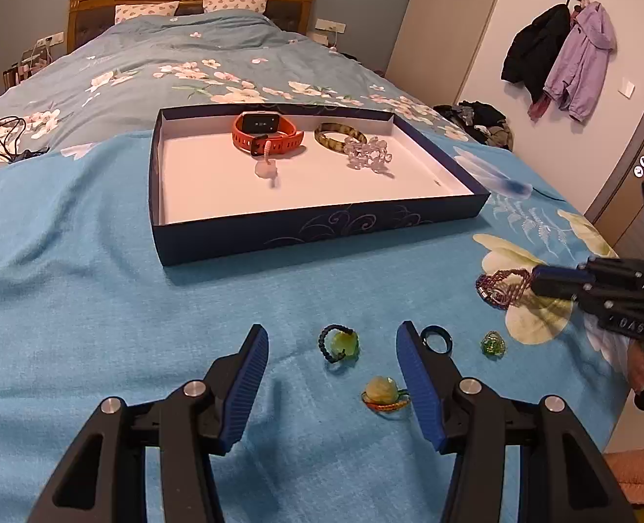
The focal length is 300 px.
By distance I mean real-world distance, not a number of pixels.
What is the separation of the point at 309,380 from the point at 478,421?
0.307ft

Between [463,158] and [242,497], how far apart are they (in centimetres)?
46.9

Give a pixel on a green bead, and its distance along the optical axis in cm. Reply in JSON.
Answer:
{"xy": [339, 344], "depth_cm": 15.0}

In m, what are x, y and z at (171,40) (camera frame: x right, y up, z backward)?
(-0.647, 0.921, -0.887)

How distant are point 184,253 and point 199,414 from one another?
0.378 feet

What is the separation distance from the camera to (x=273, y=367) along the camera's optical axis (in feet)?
0.462

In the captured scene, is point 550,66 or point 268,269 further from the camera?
point 550,66

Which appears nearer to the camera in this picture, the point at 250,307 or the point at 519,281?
the point at 250,307

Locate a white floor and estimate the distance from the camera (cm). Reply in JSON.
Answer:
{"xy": [318, 185], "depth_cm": 25.5}

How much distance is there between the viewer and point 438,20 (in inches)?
63.28

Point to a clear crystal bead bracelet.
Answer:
(370, 157)

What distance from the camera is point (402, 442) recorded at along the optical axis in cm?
12.5

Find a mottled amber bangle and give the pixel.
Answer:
(339, 137)

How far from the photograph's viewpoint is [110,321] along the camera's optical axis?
130mm

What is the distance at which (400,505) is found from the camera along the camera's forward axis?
10.1cm

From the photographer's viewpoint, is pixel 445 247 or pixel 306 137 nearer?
pixel 445 247

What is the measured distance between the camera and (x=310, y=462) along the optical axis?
0.111 metres

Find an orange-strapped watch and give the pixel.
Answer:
(266,133)

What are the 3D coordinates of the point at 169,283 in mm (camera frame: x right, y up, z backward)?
(-88, -13, -158)

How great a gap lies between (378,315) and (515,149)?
182.3cm

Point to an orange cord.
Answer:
[382,394]

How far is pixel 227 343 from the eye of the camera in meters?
0.144

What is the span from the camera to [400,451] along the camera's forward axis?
0.121 meters
